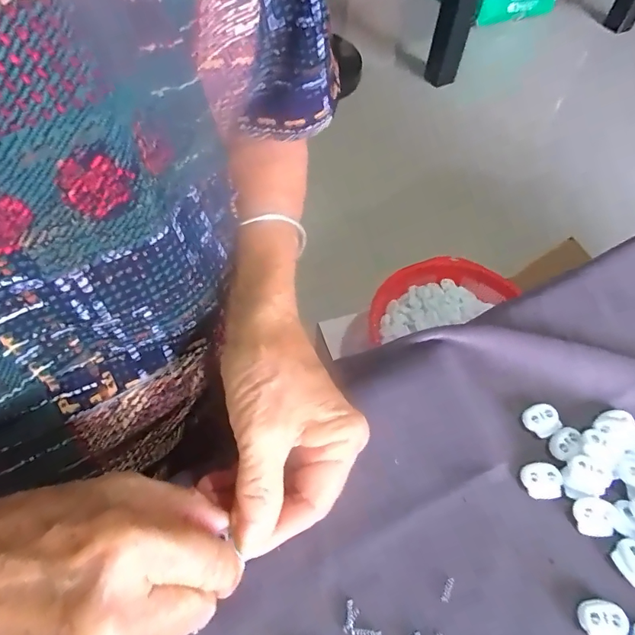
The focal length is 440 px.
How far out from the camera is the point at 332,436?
0.21m

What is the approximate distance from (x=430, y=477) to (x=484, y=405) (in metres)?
0.06

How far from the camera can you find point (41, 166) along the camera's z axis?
0.15 metres

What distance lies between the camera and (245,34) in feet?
0.68

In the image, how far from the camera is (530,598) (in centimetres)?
21.8

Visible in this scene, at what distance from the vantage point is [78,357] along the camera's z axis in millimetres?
214

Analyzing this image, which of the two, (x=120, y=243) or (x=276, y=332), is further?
(x=276, y=332)

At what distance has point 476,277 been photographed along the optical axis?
2.141ft

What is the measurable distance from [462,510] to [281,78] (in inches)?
10.29

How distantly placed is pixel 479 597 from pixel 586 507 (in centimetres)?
7.8

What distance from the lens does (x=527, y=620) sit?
0.21m

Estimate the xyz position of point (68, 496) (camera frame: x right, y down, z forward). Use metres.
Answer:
(-0.097, 0.070, 0.170)

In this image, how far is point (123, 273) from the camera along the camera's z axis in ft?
0.64

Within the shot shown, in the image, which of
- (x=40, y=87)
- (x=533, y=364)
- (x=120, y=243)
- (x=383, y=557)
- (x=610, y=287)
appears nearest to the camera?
(x=40, y=87)

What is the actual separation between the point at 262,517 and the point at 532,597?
144 mm

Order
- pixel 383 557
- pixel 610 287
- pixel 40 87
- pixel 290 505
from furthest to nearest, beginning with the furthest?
pixel 610 287 → pixel 383 557 → pixel 290 505 → pixel 40 87

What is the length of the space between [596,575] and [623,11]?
6.987ft

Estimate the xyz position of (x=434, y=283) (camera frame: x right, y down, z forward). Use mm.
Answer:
(177, -51, 672)

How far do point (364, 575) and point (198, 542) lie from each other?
0.10 metres

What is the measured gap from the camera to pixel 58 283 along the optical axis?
7.18 inches

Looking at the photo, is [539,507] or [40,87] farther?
[539,507]

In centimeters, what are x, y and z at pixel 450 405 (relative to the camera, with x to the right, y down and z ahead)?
(8.4, 5.6, 28.0)

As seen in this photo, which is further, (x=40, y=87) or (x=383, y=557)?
(x=383, y=557)
